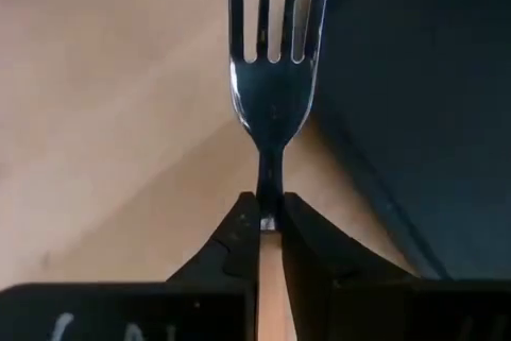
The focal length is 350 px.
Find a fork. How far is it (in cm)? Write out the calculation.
Position in the image: (272, 84)
Opposite edges: (232, 94), (312, 94)
Size in the image = 312 - 232 = 80 px
True size ~ 2.4 cm
Distance from the camera = focal length * true size / size in the image = 350 * 2.4 / 80 = 10.5 cm
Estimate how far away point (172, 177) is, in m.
0.188
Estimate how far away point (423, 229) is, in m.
0.219
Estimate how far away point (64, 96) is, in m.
0.175
